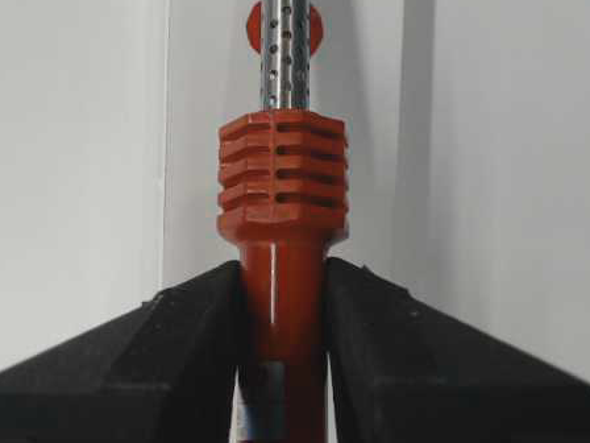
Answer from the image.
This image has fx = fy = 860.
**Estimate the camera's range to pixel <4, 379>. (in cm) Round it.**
~8 centimetres

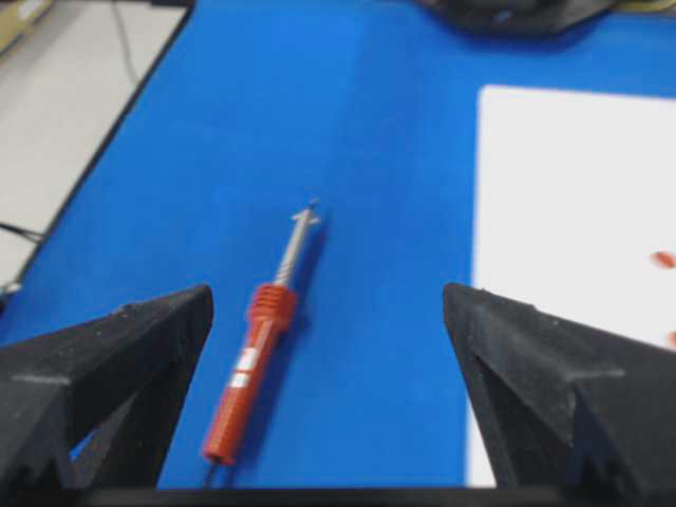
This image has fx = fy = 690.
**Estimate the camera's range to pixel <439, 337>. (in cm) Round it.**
~40 centimetres

